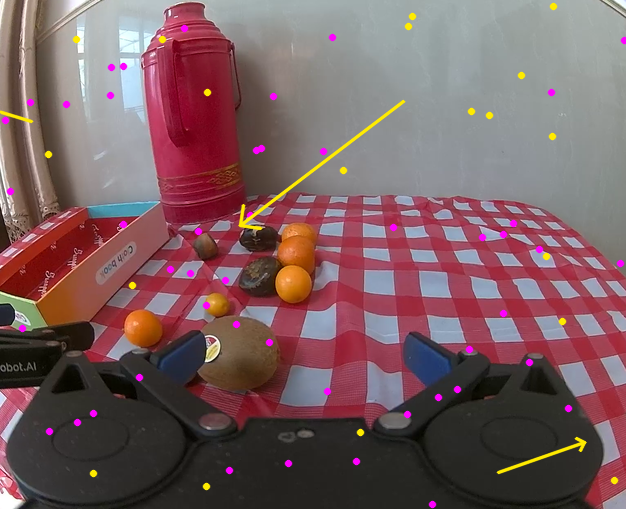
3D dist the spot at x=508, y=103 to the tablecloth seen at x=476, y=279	372mm.
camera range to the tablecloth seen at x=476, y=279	286mm.
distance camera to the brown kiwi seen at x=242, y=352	171mm.
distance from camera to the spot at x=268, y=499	36mm.
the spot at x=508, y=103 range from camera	415mm.
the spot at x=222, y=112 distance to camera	406mm.
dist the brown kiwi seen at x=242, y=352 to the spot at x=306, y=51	484mm.
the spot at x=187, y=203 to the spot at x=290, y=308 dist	268mm.
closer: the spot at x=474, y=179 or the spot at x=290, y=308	The spot at x=290, y=308.
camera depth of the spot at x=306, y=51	437mm.
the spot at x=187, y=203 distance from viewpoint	429mm.
